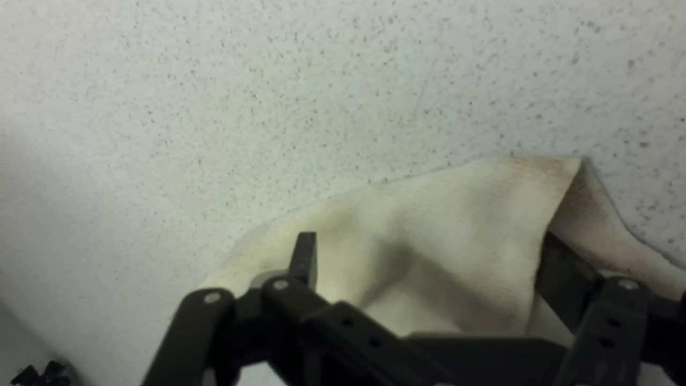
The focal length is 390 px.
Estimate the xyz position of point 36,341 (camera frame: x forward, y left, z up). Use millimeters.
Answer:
(564, 438, -212)

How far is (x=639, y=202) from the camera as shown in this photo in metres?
0.150

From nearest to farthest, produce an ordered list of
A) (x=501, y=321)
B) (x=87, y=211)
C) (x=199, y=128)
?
(x=501, y=321)
(x=199, y=128)
(x=87, y=211)

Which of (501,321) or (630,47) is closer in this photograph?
(630,47)

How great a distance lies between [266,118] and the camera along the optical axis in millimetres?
222

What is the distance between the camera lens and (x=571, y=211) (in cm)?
15.7

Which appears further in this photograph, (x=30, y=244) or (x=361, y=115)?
(x=30, y=244)

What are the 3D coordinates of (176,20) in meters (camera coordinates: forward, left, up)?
(0.227, 0.095, 0.099)

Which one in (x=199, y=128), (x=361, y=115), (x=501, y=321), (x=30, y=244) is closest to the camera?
(x=501, y=321)

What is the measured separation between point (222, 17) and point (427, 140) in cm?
12.7

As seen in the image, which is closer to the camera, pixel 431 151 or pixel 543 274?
pixel 543 274

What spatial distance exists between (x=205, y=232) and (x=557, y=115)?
0.771ft

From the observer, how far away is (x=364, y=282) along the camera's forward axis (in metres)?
0.196

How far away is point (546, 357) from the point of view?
8.8 centimetres

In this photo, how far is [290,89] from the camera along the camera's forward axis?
0.678ft

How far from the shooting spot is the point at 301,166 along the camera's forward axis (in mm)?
222

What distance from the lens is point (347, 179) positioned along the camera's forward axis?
0.689 ft

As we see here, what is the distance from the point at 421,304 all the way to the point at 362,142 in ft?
0.279

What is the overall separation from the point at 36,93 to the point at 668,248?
16.78 inches

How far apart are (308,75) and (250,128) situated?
0.053m

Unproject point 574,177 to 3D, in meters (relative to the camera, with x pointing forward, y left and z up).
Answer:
(0.153, -0.090, 0.006)

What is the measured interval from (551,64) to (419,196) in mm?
74

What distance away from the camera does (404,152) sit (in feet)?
0.620
